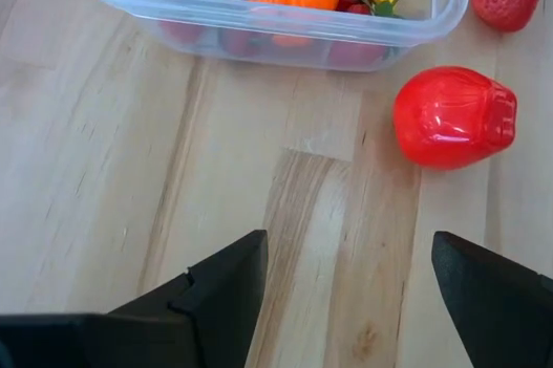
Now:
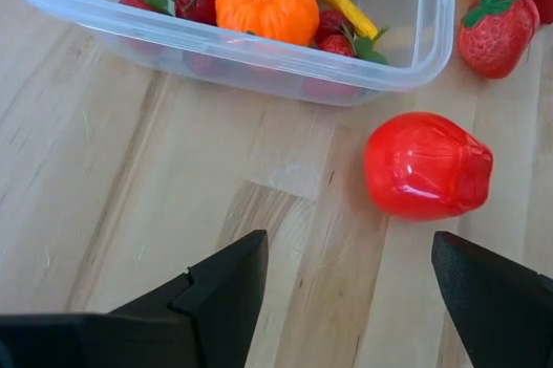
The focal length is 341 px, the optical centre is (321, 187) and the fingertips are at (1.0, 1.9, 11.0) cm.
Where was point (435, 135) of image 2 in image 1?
[459, 83]
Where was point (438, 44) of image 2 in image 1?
out of view
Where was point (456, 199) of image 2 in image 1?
[485, 140]
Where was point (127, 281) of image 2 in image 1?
[191, 247]
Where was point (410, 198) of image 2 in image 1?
[441, 145]
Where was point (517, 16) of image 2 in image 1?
out of view
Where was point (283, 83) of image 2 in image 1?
[311, 53]
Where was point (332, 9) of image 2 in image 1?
out of view
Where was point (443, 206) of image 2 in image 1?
[473, 148]
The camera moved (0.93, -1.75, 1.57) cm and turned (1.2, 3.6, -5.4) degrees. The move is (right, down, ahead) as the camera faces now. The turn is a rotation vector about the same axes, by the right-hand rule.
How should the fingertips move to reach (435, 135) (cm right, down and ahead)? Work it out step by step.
Match in image 1: (459, 83)
Lens distortion: small
With the camera's turn undone = (459, 83) rotated by (-1.2, -3.6, 5.4) degrees = (442, 105)
Disparity in y = 105 − 135 = -30 px
Pixels from centre = 105 − 187 = -82 px
Depth = (focal length × move down − pixels from centre × move ahead) / disparity = (341 × (-1.75) − (-82) × 1.57) / (-30) = (-596.75 − (-128.74)) / (-30) = -468.01 / (-30) = 15.6 cm
Right of the camera = (x − centre x) × depth / focal length = (435 − 321) × 15.6 / 341 = 5.2 cm
Down from the camera = (y − centre y) × depth / focal length = (135 − 187) × 15.6 / 341 = -2.4 cm
From the fingertips = (right, down, depth) − fingertips = (5.2, -2.4, 15.6) − (1.0, 1.9, 11.0) = (4.2, -4.3, 4.6) cm
Between the fingers? no
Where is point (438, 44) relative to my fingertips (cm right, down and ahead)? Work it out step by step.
Match in image 1: out of view, so can't triangulate
Depth by eye ≈ 14.1 cm
Right of the camera = (x − centre x) × depth / focal length = (438 − 321) × 14.1 / 341 = 4.8 cm
Down from the camera = (y − centre y) × depth / focal length = (44 − 187) × 14.1 / 341 = -5.9 cm
From the fingertips = (right, down, depth) − fingertips = (4.8, -5.9, 14.1) − (1.0, 1.9, 11.0) = (3.8, -7.8, 3.1) cm
Between the fingers? no
